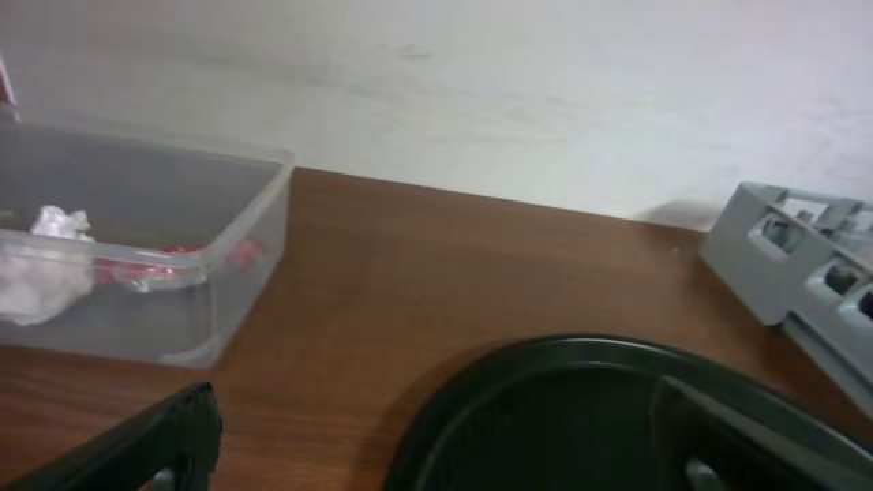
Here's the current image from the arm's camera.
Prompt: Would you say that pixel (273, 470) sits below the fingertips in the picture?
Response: yes

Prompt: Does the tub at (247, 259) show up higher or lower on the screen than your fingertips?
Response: higher

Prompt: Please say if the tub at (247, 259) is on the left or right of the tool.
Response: left

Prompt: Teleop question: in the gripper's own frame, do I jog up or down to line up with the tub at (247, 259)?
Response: down

